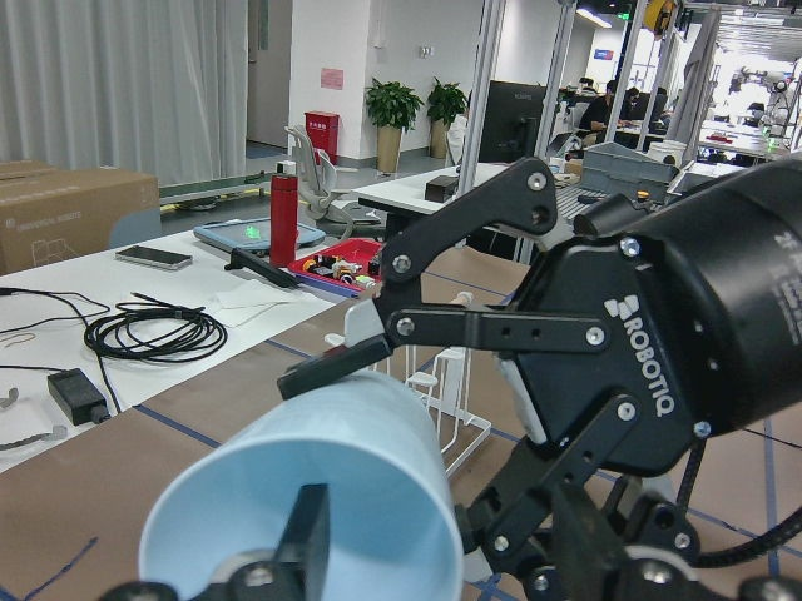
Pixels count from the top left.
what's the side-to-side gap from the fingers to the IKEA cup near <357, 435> 2.3 centimetres to the left
